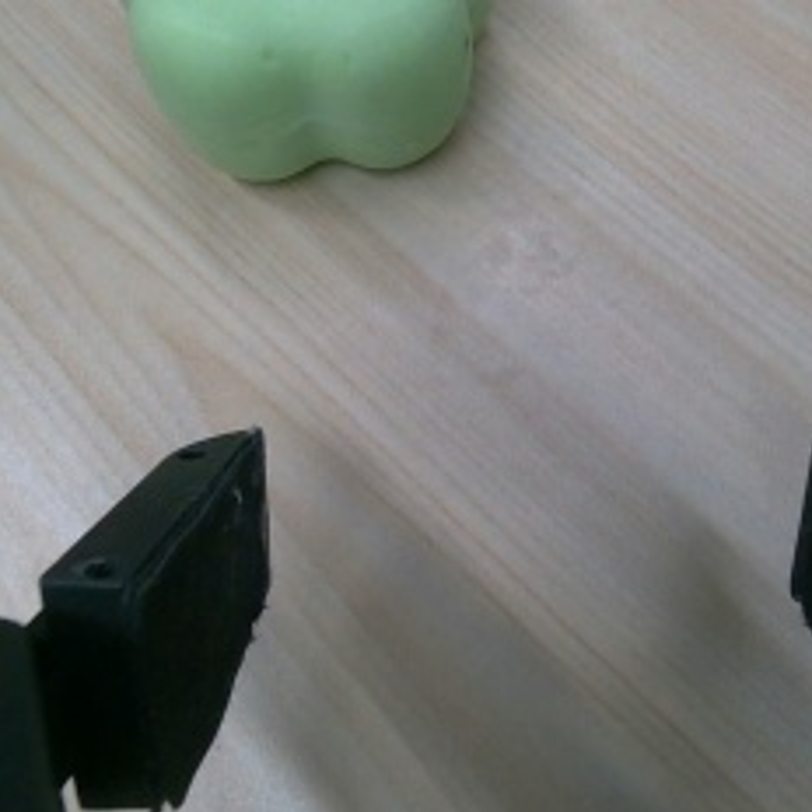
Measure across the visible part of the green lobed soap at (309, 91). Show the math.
Actual size ≈ 5.0 cm
Edge pixels: (152, 91), (470, 91)
Size in pixels = 470 - 152 = 318 px
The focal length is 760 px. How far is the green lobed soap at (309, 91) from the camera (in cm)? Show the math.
Distance = focal length × actual size / size in pixels = 760 × 5.0 / 318 = 11.9 cm
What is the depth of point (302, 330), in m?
0.132
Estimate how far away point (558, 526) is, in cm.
12.2
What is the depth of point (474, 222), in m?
0.136
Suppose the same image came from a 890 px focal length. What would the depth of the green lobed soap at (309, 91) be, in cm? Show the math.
Distance = focal length × actual size / size in pixels = 890 × 5.0 / 318 = 14.0 cm
